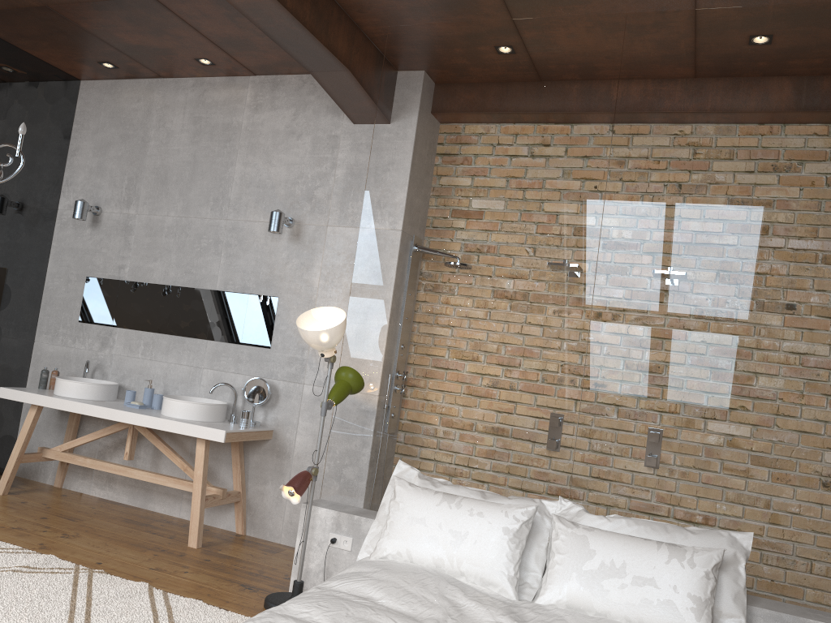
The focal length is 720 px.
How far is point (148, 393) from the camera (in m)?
5.26
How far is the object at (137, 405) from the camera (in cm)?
515.7
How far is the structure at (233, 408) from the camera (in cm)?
508.7
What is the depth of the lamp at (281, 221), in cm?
512.8
